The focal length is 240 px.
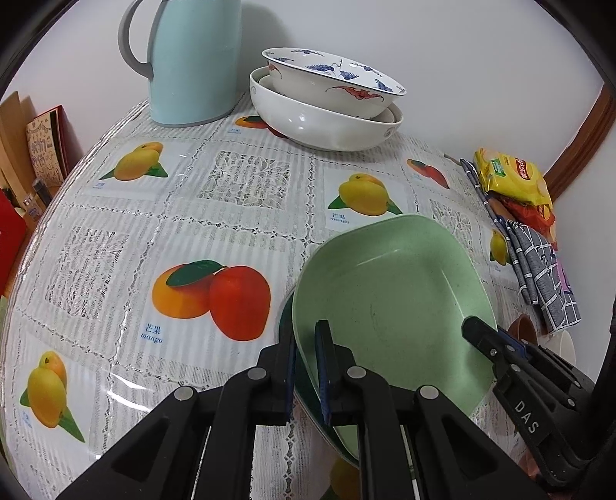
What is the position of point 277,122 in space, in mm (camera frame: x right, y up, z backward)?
(-28, 151, -213)

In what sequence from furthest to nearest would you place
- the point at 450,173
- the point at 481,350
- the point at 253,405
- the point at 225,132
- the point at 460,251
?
the point at 450,173 > the point at 225,132 > the point at 460,251 > the point at 481,350 > the point at 253,405

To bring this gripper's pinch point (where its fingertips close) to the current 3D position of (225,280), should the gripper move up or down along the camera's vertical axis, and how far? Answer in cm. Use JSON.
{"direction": "up", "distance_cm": 2.6}

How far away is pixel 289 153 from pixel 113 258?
20.6 centimetres

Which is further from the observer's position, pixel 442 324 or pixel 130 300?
pixel 442 324

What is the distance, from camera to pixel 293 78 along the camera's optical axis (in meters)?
0.178

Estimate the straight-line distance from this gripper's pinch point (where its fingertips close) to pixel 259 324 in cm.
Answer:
3.5

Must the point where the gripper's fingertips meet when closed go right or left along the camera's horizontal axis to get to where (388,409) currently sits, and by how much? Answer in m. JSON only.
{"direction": "right", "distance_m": 0.025}

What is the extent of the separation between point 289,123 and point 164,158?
13.7cm

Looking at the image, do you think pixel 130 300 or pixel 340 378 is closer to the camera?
pixel 340 378

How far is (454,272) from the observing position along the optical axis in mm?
158

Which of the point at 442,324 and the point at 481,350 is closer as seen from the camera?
the point at 481,350

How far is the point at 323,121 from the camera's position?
19.1 centimetres

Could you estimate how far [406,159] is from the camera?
1.017 ft

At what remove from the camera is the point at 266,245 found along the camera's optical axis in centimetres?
18.0

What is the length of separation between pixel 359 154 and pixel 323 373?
278mm

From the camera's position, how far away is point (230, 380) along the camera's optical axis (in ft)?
0.233

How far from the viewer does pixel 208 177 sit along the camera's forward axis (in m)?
0.200

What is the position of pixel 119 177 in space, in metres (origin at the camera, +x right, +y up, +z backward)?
(-0.191, 0.094, -0.177)

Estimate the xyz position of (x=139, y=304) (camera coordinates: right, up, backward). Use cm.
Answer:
(-11.4, -2.6, -13.4)

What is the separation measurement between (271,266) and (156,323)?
9.2 centimetres

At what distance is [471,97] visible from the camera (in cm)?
27.7

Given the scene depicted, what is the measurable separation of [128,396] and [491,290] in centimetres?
36.9

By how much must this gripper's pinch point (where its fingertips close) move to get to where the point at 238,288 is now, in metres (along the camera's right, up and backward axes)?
(-0.045, 0.020, -0.028)

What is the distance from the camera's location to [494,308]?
214 millimetres

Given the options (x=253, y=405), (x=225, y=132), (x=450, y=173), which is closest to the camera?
(x=253, y=405)

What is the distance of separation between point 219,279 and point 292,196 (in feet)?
0.335
